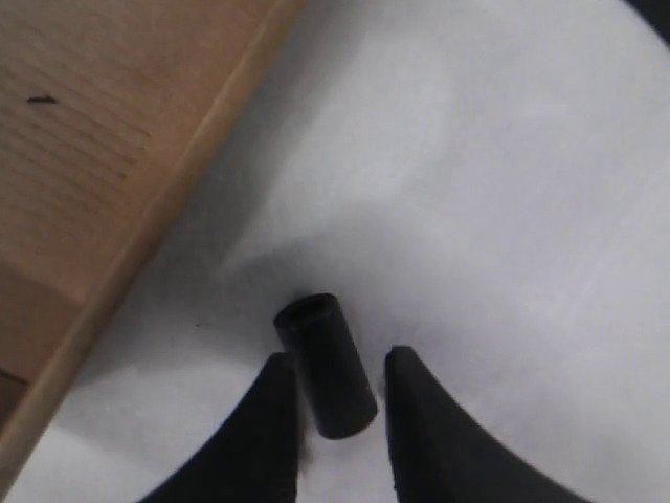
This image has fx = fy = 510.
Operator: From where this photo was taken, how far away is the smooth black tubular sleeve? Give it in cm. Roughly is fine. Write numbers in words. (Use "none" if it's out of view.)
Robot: eleven centimetres
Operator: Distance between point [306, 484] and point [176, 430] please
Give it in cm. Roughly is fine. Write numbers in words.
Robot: three centimetres
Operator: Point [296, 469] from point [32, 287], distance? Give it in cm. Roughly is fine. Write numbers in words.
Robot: six centimetres
